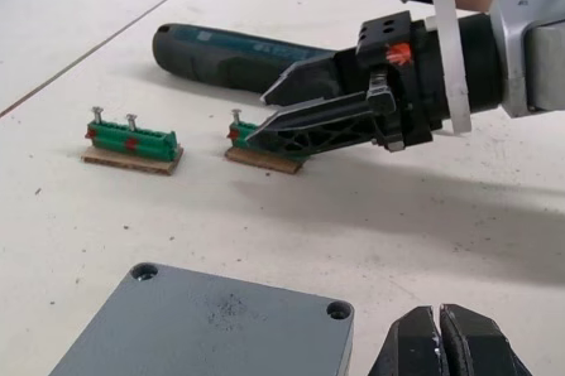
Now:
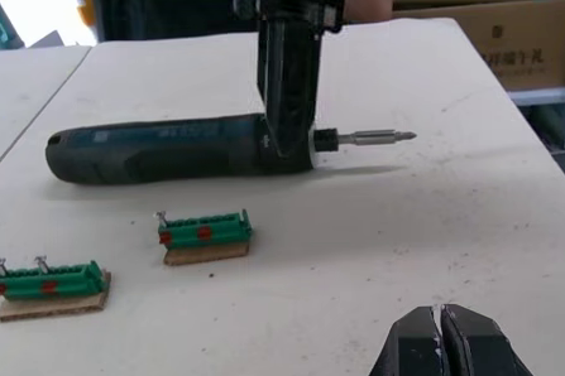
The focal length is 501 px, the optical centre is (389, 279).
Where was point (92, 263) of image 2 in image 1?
[172, 133]
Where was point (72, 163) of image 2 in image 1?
[174, 52]
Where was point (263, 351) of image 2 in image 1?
[295, 242]
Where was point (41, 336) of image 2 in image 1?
[114, 180]
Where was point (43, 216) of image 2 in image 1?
[137, 91]
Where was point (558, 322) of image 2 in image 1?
[557, 291]
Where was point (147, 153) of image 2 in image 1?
[239, 61]
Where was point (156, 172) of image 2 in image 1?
[242, 80]
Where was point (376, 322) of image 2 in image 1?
[398, 247]
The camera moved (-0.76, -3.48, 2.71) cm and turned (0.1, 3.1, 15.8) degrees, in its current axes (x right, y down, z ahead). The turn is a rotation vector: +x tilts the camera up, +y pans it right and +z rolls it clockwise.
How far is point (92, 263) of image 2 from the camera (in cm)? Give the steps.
In image 1: (172, 133)
Lens distortion: small
With the camera's turn undone = (172, 133) rotated by (-0.1, -3.1, -15.8) degrees = (107, 200)
Parallax in y = 200 − 263 = -63 px
Pixels from centre = 200 − 279 = -79 px
Depth = (focal length × move down − pixels from centre × move ahead) ÷ parallax = (501 × (-3.48) − (-79) × 2.71) ÷ (-63) = (-1743.48 − (-214.09)) ÷ (-63) = -1529.39 ÷ (-63) = 24.3 cm
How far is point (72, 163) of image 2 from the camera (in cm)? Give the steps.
In image 1: (174, 52)
Lens distortion: small
With the camera's turn undone = (174, 52) rotated by (-0.1, -3.1, -15.8) degrees = (86, 119)
Parallax in y = 119 − 163 = -44 px
Pixels from centre = 119 − 279 = -160 px
Depth = (focal length × move down − pixels from centre × move ahead) ÷ parallax = (501 × (-3.48) − (-160) × 2.71) ÷ (-44) = (-1743.48 − (-433.6)) ÷ (-44) = -1309.88 ÷ (-44) = 29.8 cm
